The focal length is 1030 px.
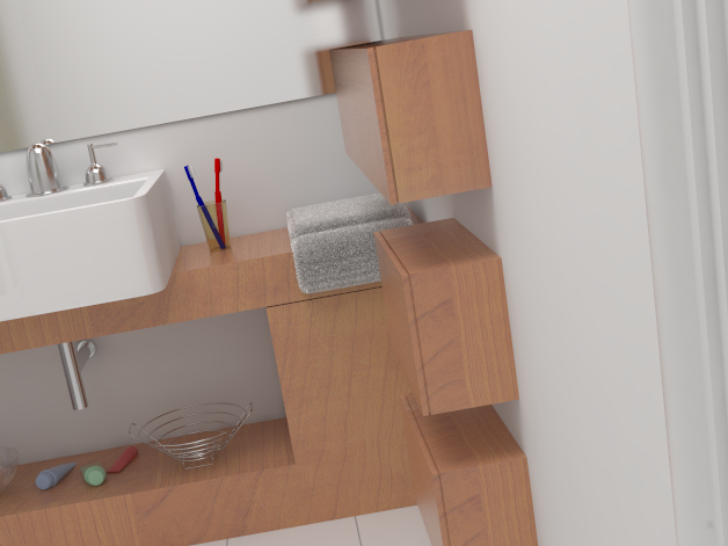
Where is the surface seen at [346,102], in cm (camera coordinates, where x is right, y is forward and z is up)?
(-4, 219, 36)

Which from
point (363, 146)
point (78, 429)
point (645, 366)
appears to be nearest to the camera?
point (645, 366)

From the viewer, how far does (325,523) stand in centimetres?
261

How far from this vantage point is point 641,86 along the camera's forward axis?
2.56 feet

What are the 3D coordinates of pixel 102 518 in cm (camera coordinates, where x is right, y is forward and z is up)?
(-66, 256, -62)

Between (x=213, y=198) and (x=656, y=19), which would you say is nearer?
(x=656, y=19)

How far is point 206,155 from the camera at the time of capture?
275 cm

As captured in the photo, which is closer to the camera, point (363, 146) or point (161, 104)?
point (363, 146)

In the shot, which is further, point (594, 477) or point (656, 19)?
point (594, 477)

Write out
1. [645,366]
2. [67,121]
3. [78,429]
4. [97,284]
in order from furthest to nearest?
[78,429]
[67,121]
[97,284]
[645,366]

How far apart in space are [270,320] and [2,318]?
0.63 m

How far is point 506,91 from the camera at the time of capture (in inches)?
56.9

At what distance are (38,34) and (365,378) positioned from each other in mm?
1222

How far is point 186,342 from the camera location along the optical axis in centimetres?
285

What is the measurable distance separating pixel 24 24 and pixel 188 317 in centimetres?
88

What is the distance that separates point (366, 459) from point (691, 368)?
1.84m

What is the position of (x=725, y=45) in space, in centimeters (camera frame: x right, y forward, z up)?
(25, 72, 15)

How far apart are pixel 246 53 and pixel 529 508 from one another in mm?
1467

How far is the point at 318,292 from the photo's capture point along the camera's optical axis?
2489 mm

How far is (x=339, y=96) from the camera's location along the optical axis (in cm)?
237

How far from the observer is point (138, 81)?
2683 mm

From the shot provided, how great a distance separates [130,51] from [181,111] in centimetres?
20

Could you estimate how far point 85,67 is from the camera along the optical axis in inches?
105
